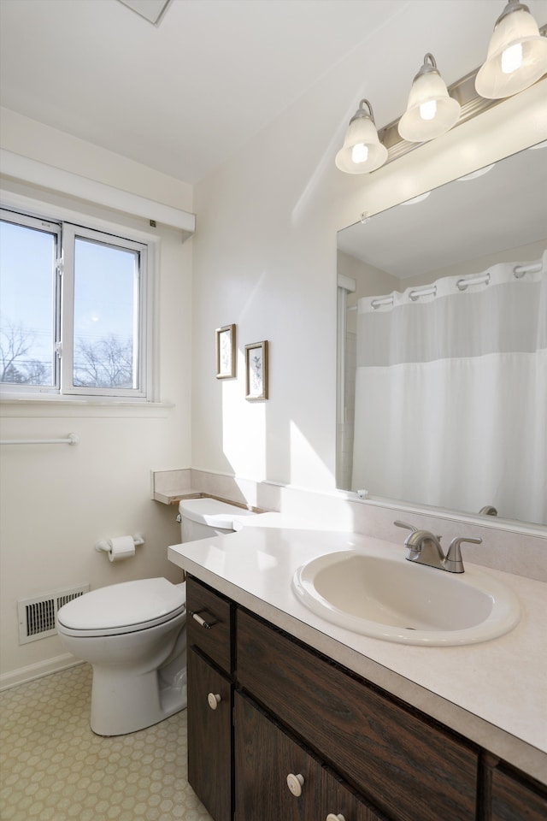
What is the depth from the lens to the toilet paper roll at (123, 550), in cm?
204.7
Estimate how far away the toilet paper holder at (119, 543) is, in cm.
205.1
